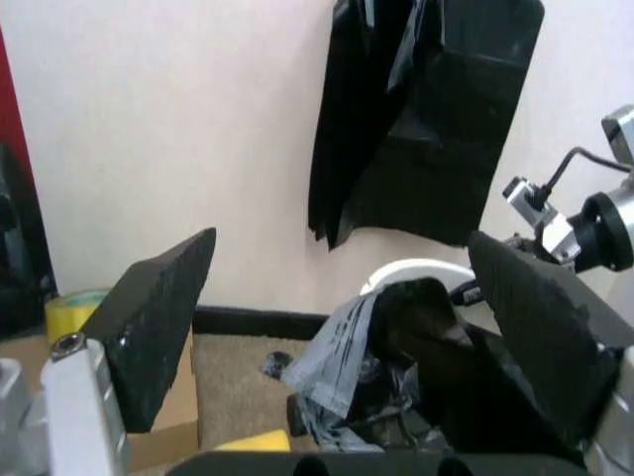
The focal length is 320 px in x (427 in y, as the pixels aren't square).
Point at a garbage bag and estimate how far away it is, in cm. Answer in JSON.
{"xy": [423, 84], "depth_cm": 48.2}
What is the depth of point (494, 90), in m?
0.483
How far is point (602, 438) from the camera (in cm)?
7.2
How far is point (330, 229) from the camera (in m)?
0.531
